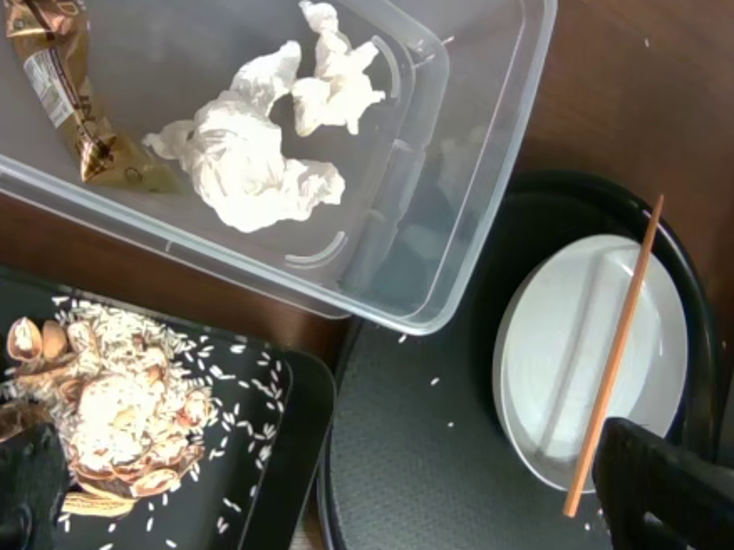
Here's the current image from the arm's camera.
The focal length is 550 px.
<question>Tell me how far the end effector's fingertips are from the brown wrapper. A rough figure will do.</question>
<answer>The gap is 9 inches.</answer>
